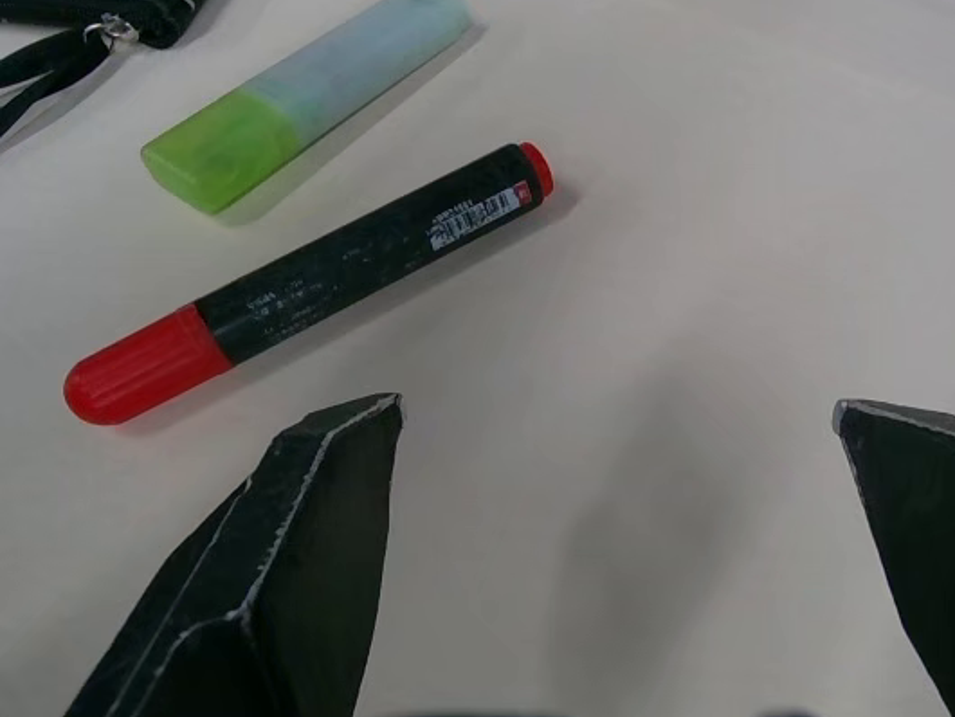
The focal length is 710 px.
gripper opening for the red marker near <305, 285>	0.7 inches
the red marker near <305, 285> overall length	5.3 inches
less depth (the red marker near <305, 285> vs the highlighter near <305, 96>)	the red marker
